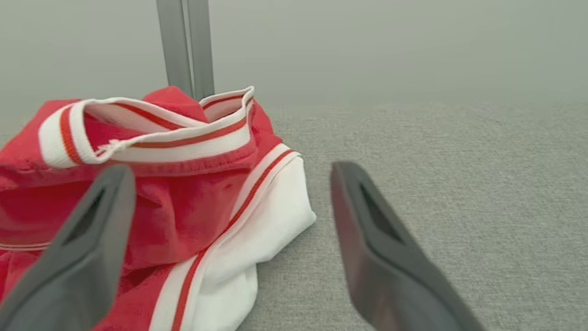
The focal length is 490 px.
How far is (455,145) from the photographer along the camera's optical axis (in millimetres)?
408

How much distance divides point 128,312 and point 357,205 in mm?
155

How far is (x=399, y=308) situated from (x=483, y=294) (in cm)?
21.4

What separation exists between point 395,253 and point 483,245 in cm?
23.7

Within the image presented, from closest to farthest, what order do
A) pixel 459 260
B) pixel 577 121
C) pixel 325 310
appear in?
pixel 325 310, pixel 459 260, pixel 577 121

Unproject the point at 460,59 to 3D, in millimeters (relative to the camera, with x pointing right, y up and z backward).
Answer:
(238, 153, -751)

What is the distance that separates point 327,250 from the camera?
294mm

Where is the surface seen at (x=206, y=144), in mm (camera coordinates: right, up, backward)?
(-37, 9, -206)

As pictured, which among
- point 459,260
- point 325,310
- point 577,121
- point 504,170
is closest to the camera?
point 325,310

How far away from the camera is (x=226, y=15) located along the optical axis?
70.9cm

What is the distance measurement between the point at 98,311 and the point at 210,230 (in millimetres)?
160

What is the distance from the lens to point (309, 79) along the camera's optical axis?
30.07 inches

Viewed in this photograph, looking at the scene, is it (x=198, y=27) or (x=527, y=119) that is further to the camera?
(x=198, y=27)

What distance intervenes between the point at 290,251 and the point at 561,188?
19.5 centimetres

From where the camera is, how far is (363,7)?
0.708 meters

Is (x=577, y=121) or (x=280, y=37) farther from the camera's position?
(x=280, y=37)

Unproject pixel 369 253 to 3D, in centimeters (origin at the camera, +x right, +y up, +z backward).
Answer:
(1.3, -1.5, -8.9)

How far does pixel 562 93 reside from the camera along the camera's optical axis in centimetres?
78.2

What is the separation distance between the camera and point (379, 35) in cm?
72.9

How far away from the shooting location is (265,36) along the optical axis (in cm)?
72.7

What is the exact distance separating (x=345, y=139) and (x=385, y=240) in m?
0.327

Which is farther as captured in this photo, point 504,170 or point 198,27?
point 198,27

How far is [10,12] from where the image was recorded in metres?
0.694
